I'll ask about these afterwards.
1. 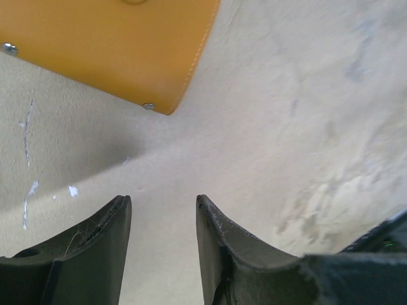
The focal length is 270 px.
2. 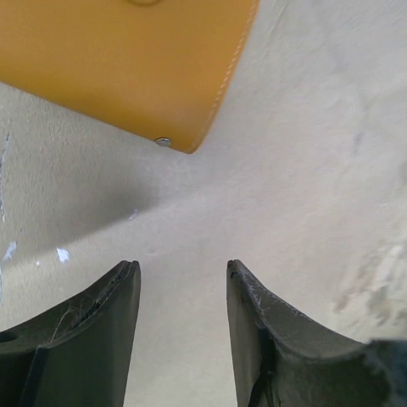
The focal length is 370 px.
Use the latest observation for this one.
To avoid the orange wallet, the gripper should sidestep right.
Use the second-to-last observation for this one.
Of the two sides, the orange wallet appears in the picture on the left.
